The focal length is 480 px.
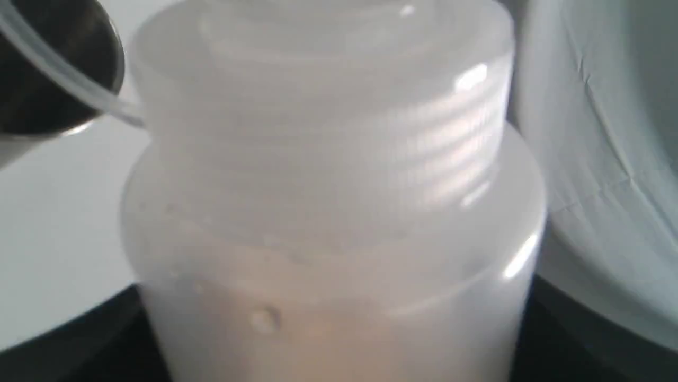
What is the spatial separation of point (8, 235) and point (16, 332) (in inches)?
2.15

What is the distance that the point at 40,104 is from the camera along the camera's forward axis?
0.23 meters

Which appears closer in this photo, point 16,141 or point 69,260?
point 16,141

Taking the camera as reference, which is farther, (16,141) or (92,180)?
(92,180)

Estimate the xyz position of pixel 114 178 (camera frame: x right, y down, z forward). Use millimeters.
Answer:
(-160, 11, 338)

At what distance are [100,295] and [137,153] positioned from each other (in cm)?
10.4

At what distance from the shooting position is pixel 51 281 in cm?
28.7

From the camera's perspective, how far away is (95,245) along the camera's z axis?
1.026 feet

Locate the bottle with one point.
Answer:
(328, 186)

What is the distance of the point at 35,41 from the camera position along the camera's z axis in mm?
233

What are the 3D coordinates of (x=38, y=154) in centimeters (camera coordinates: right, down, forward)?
(-19.3, -0.5, 30.7)

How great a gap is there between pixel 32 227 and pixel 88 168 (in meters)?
0.05

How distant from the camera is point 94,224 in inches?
12.46

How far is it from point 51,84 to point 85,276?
130mm

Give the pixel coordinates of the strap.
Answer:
(80, 85)

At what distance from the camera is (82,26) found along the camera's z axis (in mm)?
229

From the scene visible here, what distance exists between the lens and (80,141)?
0.33 metres

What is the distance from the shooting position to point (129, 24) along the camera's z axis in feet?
1.28

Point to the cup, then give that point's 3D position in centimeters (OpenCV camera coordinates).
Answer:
(85, 42), at (-12.2, -5.7, 22.9)

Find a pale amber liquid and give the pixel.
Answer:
(318, 329)

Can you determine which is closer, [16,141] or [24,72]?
[16,141]
